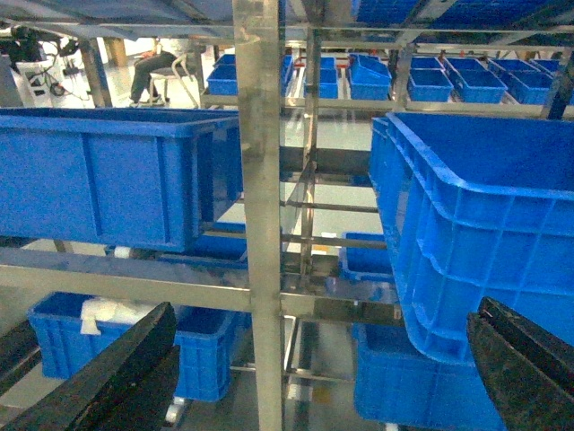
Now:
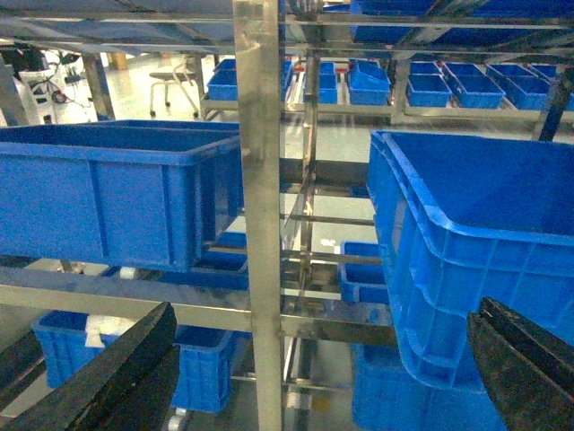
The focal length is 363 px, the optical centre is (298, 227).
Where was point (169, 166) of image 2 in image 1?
[165, 138]
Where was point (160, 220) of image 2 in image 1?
[155, 196]
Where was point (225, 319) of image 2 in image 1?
[223, 298]
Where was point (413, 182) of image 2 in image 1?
[419, 150]
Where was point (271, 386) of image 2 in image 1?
[271, 370]
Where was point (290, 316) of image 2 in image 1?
[290, 294]
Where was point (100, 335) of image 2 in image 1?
[96, 321]
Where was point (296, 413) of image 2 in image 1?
[297, 405]
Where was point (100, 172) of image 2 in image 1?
[93, 146]
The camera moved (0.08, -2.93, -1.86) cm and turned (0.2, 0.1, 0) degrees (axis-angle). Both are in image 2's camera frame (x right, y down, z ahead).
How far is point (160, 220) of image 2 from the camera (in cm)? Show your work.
In image 1: (155, 196)
Lens distortion: small
Corrected for the turn = (155, 196) rotated by (-0.2, -0.1, 0) degrees = (154, 197)
Parallax in y = 197 − 220 = -23 px
Pixels from centre = 197 − 227 = -30 px
Depth = (focal length × move down − pixels from centre × move ahead) ÷ parallax = (363 × (-2.93) − (-30) × (-1.86)) ÷ (-23) = (-1063.59 − 55.8) ÷ (-23) = -1119.39 ÷ (-23) = 48.7 cm
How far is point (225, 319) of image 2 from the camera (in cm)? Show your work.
In image 1: (223, 298)
Lens distortion: small
Corrected for the turn = (223, 298) rotated by (-0.2, -0.1, 0) degrees = (222, 299)
Parallax in y = 299 − 319 = -20 px
Pixels from centre = 299 − 227 = 72 px
Depth = (focal length × move down − pixels from centre × move ahead) ÷ parallax = (363 × (-2.93) − 72 × (-1.86)) ÷ (-20) = (-1063.59 − (-133.92)) ÷ (-20) = -929.67 ÷ (-20) = 46.5 cm
